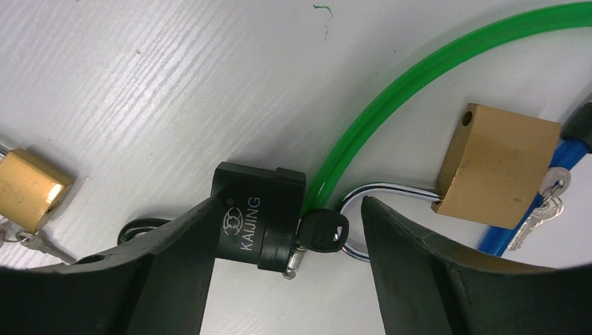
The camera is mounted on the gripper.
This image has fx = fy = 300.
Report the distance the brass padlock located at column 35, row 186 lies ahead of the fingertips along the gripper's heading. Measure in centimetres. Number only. 1
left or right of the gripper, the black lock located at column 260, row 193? left
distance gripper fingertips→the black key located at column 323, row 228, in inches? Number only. 1
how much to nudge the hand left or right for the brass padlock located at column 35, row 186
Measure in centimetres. left: 13
